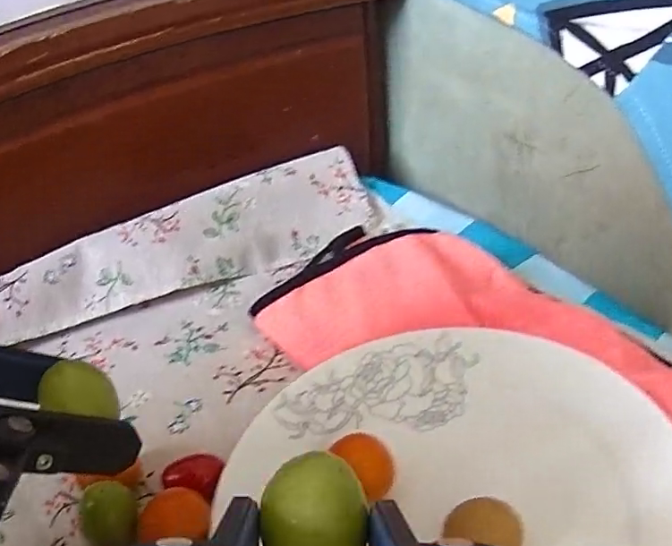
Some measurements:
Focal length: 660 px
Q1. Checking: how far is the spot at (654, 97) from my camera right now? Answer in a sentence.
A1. The spot at (654, 97) lies at roughly 323 mm from the camera.

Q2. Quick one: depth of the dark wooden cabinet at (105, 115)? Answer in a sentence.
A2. The depth of the dark wooden cabinet at (105, 115) is 400 mm.

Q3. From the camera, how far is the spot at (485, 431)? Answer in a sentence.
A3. The scene depth at the spot at (485, 431) is 290 mm.

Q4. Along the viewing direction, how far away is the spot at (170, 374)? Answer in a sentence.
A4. From where the picture was taken, the spot at (170, 374) is about 353 mm away.

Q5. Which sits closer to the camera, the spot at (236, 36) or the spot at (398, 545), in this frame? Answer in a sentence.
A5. Of the spot at (236, 36) and the spot at (398, 545), the one in front from the camera's view is the spot at (398, 545).

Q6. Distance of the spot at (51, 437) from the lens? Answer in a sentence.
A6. Seen from the camera, the spot at (51, 437) lies at a depth of 158 mm.

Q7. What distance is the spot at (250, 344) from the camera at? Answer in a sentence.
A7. Along the camera's viewing axis, the spot at (250, 344) is 373 mm out.

